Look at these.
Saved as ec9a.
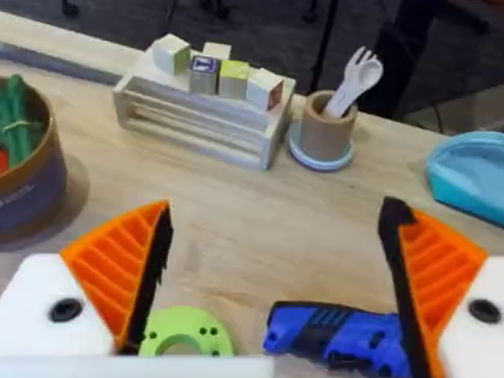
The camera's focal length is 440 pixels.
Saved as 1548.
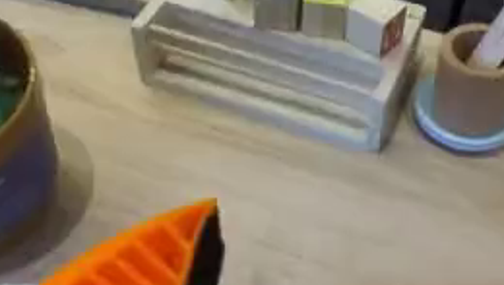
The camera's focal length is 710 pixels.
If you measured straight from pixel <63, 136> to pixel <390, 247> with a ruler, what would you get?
My estimate is 0.23m.
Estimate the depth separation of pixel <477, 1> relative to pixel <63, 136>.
Around 1.53m deeper.
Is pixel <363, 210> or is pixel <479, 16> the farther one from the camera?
I'd go with pixel <479, 16>.
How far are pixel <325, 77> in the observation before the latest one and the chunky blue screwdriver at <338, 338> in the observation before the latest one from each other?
I get 1.88m.
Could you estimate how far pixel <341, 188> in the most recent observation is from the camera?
I'd say 0.47m.
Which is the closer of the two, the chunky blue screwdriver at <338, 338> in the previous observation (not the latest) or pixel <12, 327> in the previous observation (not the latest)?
Pixel <12, 327> in the previous observation (not the latest), it seems.
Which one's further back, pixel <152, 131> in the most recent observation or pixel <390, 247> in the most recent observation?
That's pixel <152, 131> in the most recent observation.
